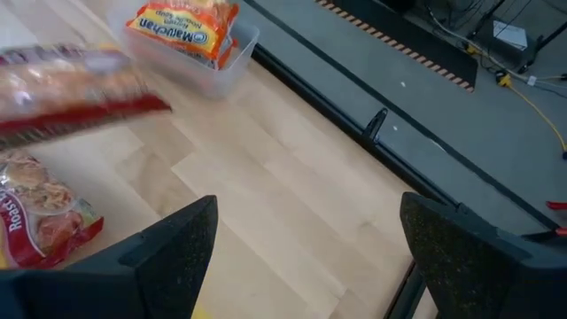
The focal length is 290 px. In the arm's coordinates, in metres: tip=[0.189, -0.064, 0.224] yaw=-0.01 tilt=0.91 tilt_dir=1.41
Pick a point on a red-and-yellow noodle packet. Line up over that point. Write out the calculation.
Red-and-yellow noodle packet: pixel (50, 221)
Going straight down, the gripper lands at: (247, 287)
Error right in the picture ≈ -0.196 m
Error up in the picture ≈ 0.046 m
Picture right, in the arm's axes = (cos(yaw), sin(yaw)) = (cos(-0.01), sin(-0.01)) = (1.000, -0.010)
Picture up, in the arm's axes = (-sin(yaw), cos(yaw)) = (0.010, 1.000)
Move = error right · picture right + error up · picture up = -0.196 · (1.000, -0.010) + 0.046 · (0.010, 1.000) = (-0.196, 0.048) m
New position = tip + move = (0.189, -0.064) + (-0.196, 0.048) = (-0.007, -0.016) m
Distance to move = √((-0.196)² + 0.048²) = 0.202 m
Lined up before moving (within 0.02 m)? 0.202 ≥ 0.02, so no
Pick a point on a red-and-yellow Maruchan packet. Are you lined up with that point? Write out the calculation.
Red-and-yellow Maruchan packet: pixel (188, 23)
Going straight down, the gripper lands at: (247, 287)
Error right in the picture ≈ -0.110 m
Error up in the picture ≈ 0.317 m
Picture right, in the arm's axes = (cos(yaw), sin(yaw)) = (cos(-0.01), sin(-0.01)) = (1.000, -0.010)
Picture up, in the arm's axes = (-sin(yaw), cos(yaw)) = (0.010, 1.000)
Move = error right · picture right + error up · picture up = -0.110 · (1.000, -0.010) + 0.317 · (0.010, 1.000) = (-0.107, 0.318) m
New position = tip + move = (0.189, -0.064) + (-0.107, 0.318) = (0.082, 0.254) m
Distance to move = √((-0.107)² + 0.318²) = 0.336 m
Lined up (within 0.02 m)? 0.336 ≥ 0.02, so no
